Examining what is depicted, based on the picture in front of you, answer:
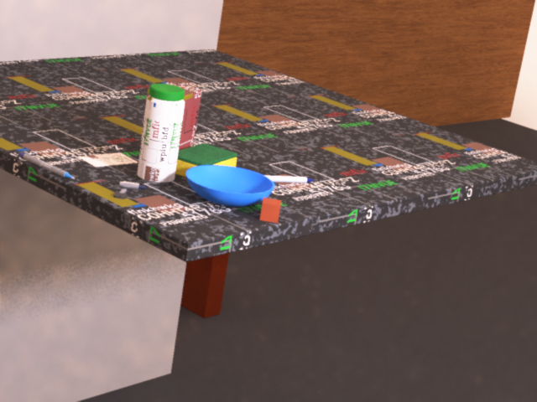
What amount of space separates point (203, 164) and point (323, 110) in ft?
2.173

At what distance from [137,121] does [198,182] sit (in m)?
0.395

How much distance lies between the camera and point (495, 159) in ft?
8.339

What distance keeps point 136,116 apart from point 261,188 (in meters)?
0.461

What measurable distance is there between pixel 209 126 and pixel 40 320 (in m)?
0.818

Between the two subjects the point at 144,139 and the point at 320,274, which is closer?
the point at 144,139

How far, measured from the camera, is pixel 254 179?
2.087m

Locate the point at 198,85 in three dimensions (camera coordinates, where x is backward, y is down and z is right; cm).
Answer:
(-276.4, -24.8, -14.9)

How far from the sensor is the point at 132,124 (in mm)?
2385

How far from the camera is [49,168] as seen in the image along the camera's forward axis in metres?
2.044

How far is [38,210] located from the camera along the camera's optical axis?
2901mm

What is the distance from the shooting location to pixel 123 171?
6.909 feet

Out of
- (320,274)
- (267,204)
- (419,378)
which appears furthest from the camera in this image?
(320,274)

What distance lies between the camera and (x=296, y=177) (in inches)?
86.06

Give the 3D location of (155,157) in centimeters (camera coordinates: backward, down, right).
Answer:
(-204.6, -6.8, -17.8)

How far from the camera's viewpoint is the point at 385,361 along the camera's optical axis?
3700 mm

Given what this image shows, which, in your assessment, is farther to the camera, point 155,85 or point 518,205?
point 518,205
